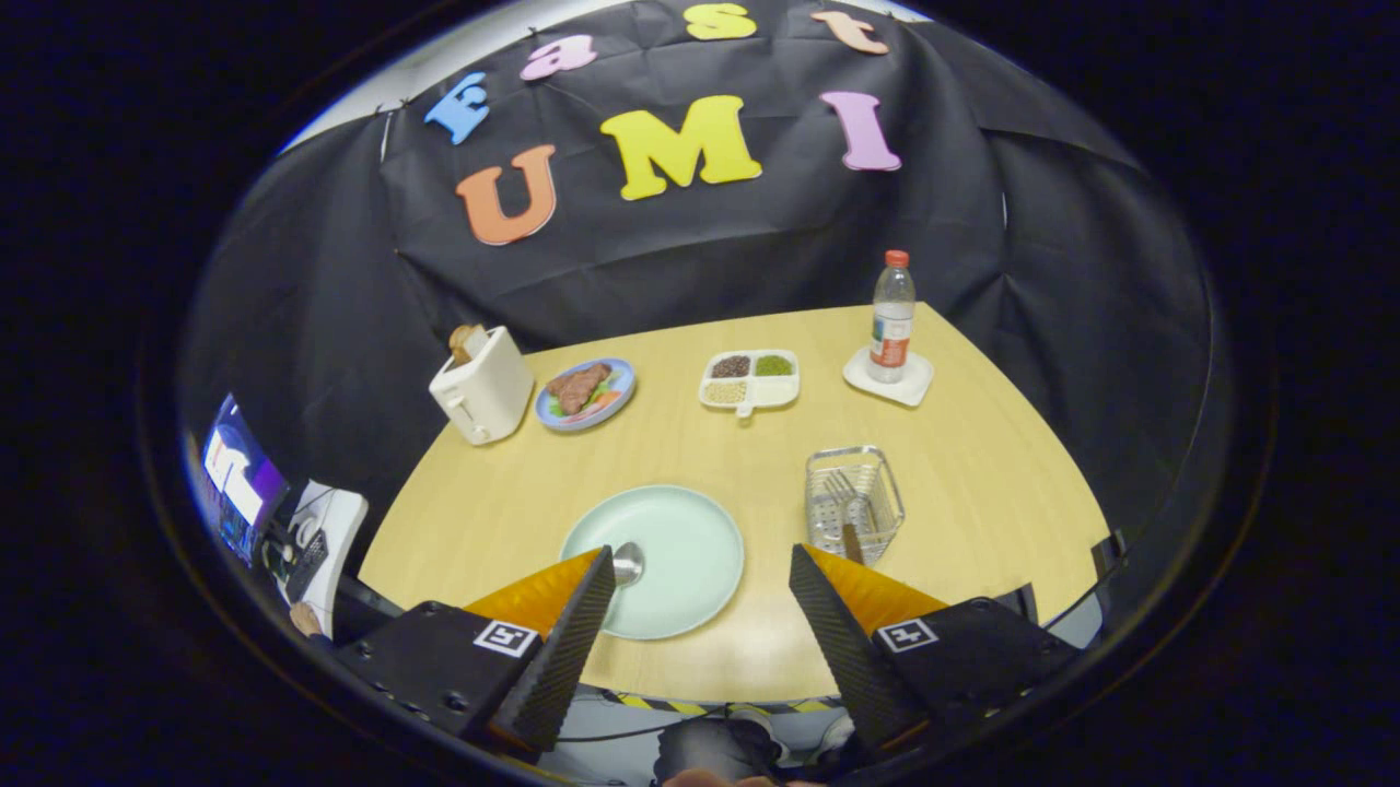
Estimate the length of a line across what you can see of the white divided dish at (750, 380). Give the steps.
Real size ≈ 15.8 cm
Edge pixels: (700, 384), (800, 384)
Size in pixels = 800 - 700 = 100 px
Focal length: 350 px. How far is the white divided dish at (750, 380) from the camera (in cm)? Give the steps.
Depth = focal length · real size / size in pixels = 350 · 15.8 / 100 = 55.3 cm
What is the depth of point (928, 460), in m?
0.37
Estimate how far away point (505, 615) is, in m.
0.07
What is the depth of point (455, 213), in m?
0.65
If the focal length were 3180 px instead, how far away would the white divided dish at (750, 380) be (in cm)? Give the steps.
Depth = focal length · real size / size in pixels = 3180 · 15.8 / 100 = 502.4 cm
